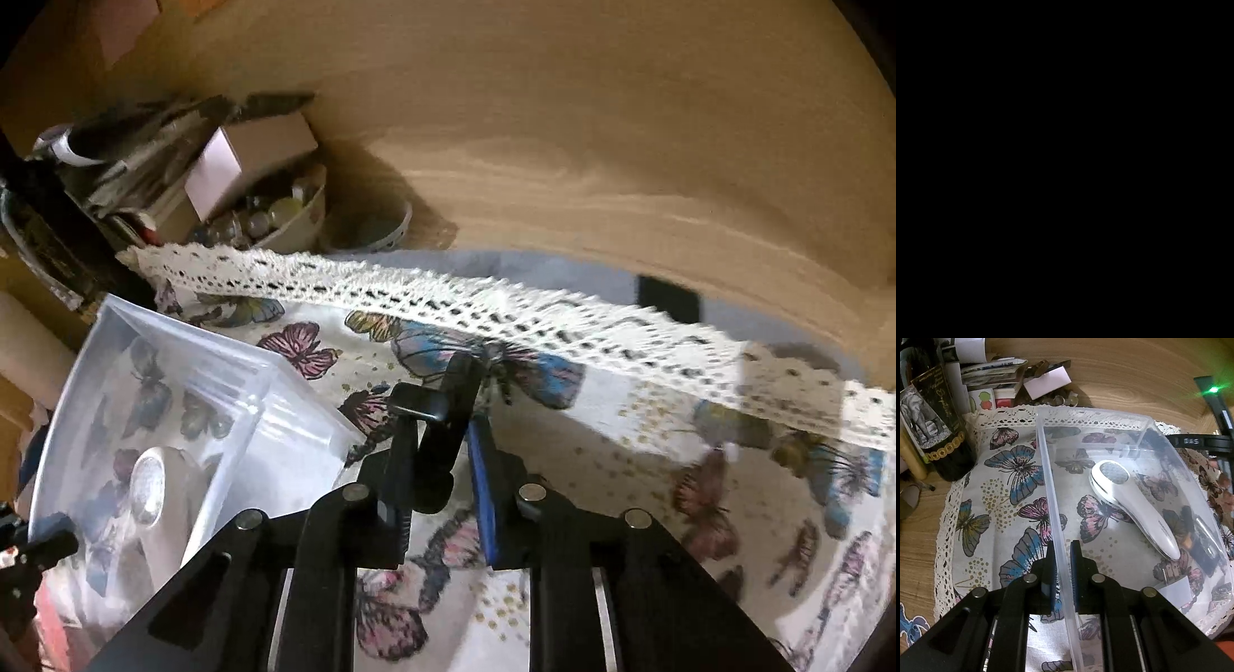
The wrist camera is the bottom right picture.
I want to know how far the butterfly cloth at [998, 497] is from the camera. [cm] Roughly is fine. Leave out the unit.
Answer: 19
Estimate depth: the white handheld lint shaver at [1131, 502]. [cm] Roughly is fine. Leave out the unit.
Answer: 17
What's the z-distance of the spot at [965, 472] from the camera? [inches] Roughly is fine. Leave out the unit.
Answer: 8
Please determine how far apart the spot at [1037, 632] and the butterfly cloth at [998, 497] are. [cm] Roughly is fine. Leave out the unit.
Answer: 15
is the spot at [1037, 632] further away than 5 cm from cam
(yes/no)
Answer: Yes
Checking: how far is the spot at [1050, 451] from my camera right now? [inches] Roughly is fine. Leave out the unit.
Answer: 9
